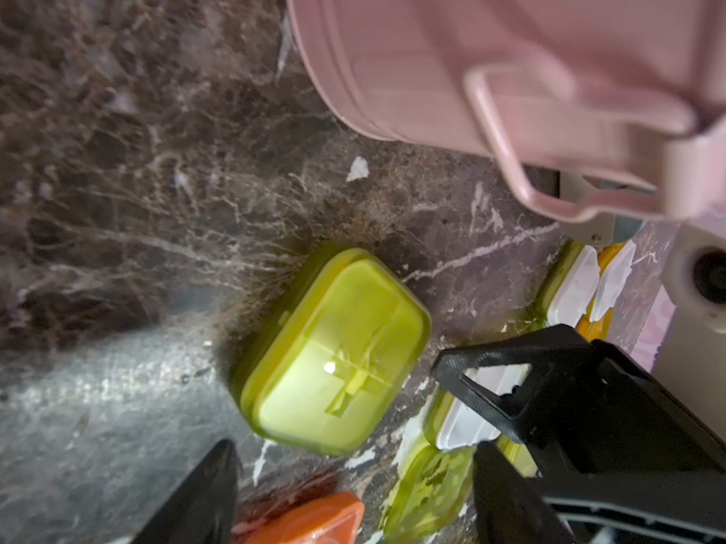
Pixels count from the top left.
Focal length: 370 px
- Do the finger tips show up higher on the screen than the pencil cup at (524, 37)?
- no
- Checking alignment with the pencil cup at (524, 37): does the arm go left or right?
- right
